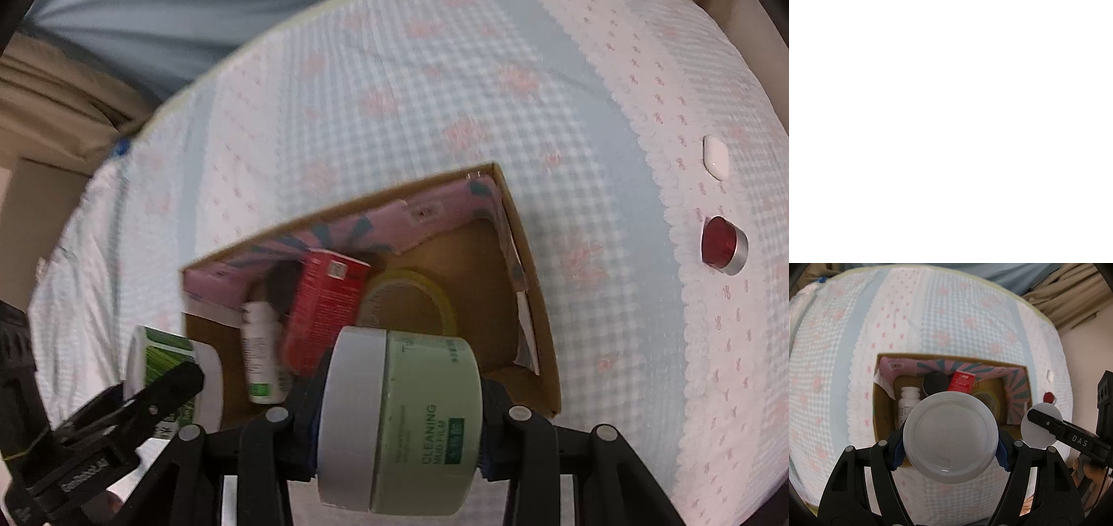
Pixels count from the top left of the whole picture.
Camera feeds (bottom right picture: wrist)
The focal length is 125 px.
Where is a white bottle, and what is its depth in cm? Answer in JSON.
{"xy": [908, 402], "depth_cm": 19.6}
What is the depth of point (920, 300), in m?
0.281
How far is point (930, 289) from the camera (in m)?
0.300
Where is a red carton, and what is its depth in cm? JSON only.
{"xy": [961, 381], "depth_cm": 22.1}
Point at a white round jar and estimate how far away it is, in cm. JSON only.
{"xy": [951, 437], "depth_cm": 8.3}
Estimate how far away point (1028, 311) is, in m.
0.456
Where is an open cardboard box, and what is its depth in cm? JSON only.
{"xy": [883, 416], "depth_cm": 16.5}
